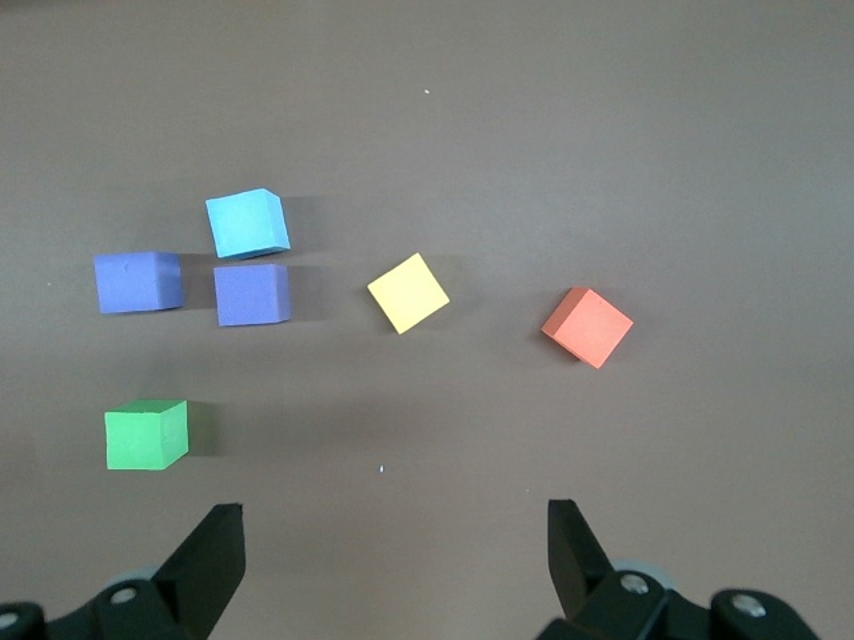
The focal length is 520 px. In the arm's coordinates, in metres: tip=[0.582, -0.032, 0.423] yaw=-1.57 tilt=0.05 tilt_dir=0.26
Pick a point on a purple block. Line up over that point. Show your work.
Purple block: at (254, 292)
Where the gripper would land: (422, 348)
Gap right in the picture: about -0.169 m
Gap up in the picture: about 0.066 m
Picture right, in the arm's axes = (cos(yaw), sin(yaw)) = (cos(-1.57), sin(-1.57)) = (0.001, -1.000)
Picture up, in the arm's axes = (-sin(yaw), cos(yaw)) = (1.000, 0.001)
Move = gap right * picture right + gap up * picture up = -0.169 * (0.001, -1.000) + 0.066 * (1.000, 0.001) = (0.066, 0.169) m
New position = tip + move = (0.582, -0.032) + (0.066, 0.169) = (0.648, 0.137) m
Distance to move = sqrt(0.066^2 + 0.169^2) = 0.181 m
Lined up before the move (within 0.02 m)? 0.181 >= 0.02, so no
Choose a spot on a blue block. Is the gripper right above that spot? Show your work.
Blue block: at (247, 220)
Where the gripper would land: (422, 348)
Gap right in the picture: about -0.174 m
Gap up in the picture: about 0.139 m
Picture right, in the arm's axes = (cos(yaw), sin(yaw)) = (cos(-1.57), sin(-1.57)) = (0.001, -1.000)
Picture up, in the arm's axes = (-sin(yaw), cos(yaw)) = (1.000, 0.001)
Move = gap right * picture right + gap up * picture up = -0.174 * (0.001, -1.000) + 0.139 * (1.000, 0.001) = (0.139, 0.174) m
New position = tip + move = (0.582, -0.032) + (0.139, 0.174) = (0.721, 0.142) m
Distance to move = sqrt(0.139^2 + 0.174^2) = 0.223 m
Lined up (within 0.02 m)? 0.223 >= 0.02, so no
